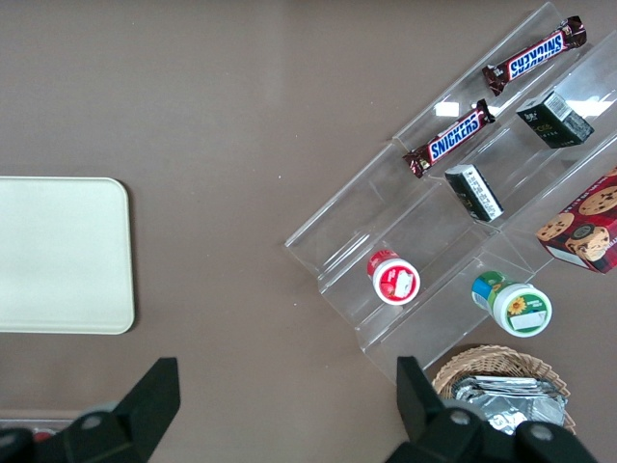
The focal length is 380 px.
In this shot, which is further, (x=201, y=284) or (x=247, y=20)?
(x=201, y=284)

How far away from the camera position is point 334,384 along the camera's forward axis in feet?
2.077

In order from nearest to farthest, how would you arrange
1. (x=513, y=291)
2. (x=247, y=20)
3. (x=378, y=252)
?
(x=513, y=291)
(x=378, y=252)
(x=247, y=20)

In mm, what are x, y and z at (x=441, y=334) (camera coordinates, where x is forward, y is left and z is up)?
(529, -175, -146)

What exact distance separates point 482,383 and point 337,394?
0.226m

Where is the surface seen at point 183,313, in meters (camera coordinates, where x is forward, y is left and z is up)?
(0.621, 0.212, -0.137)

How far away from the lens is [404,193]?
586 millimetres

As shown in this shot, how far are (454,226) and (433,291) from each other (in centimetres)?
12.5

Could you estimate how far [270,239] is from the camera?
60.1cm

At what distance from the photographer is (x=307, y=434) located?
649 mm

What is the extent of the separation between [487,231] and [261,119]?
372mm

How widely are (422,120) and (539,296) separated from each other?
0.303 m

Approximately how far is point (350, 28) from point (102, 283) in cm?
54.6

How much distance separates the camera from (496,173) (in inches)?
22.78

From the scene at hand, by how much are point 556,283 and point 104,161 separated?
72.6cm

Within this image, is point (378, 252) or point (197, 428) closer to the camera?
point (378, 252)

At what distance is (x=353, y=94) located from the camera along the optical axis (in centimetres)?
56.9

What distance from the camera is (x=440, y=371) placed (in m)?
0.613

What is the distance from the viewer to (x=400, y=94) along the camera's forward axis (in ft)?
1.866

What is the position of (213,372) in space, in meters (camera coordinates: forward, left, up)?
(0.635, 0.167, -0.239)

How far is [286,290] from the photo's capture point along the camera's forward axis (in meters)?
0.611

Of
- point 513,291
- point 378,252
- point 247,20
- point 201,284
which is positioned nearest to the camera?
point 513,291

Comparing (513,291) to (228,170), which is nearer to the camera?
(513,291)
